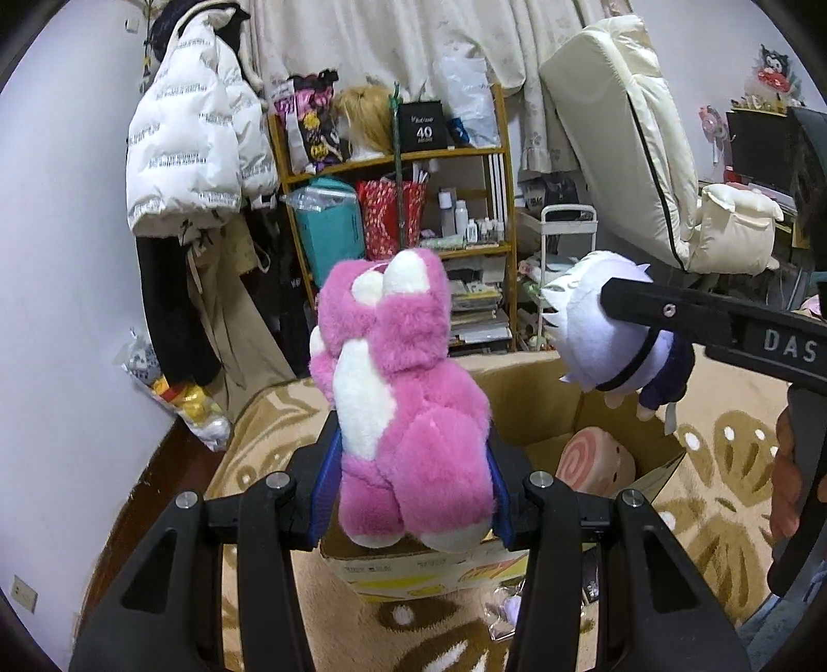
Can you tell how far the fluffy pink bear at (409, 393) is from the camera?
9.1 centimeters.

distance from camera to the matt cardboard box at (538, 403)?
28.6 centimeters.

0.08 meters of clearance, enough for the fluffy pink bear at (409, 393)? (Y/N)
Y.

